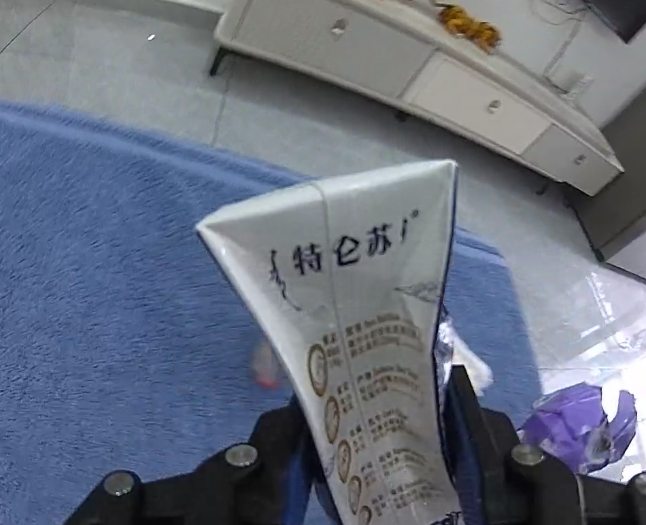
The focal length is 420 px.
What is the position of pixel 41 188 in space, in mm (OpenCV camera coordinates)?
(-221, -56, 267)

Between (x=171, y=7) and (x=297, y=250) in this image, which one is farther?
(x=171, y=7)

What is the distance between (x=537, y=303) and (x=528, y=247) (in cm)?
26.4

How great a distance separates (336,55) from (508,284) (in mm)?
1005

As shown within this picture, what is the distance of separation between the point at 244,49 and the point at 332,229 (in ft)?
4.113

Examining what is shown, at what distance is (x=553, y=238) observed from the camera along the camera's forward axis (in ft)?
5.227

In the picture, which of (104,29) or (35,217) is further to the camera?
(104,29)

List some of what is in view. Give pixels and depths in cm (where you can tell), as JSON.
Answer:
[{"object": "blue rug", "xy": [52, 285], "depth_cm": 23.8}, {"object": "purple bag", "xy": [575, 421]}, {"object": "small reddish scrap", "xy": [266, 370], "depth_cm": 27.7}]

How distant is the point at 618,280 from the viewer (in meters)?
1.719

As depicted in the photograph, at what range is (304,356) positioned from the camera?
0.089 m

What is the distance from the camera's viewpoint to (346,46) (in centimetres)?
115.2

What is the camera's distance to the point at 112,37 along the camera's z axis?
3.640ft

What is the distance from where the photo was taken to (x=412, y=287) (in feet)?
0.311

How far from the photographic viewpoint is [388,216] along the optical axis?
0.092 metres

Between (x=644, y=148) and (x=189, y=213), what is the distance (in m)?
2.028

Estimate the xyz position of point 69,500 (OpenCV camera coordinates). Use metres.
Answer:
(-0.150, 0.130, 0.176)

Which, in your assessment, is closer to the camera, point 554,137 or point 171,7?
point 171,7

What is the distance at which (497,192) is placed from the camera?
1564mm
